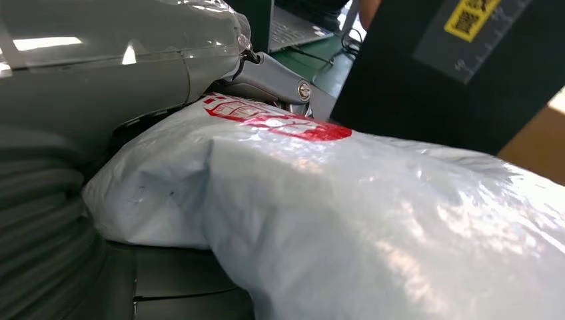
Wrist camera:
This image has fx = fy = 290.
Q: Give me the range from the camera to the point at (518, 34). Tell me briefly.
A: Estimated at 18.0 centimeters.
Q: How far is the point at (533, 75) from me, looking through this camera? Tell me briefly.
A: The depth is 18.5 centimeters.
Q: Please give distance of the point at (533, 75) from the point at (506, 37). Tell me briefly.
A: Close to 3.0 centimeters.
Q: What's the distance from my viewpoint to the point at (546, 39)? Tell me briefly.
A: Its depth is about 17.4 centimeters.
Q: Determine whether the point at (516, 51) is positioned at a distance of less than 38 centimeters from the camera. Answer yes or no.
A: Yes.
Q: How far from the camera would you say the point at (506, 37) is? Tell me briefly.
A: Close to 18.3 centimeters.
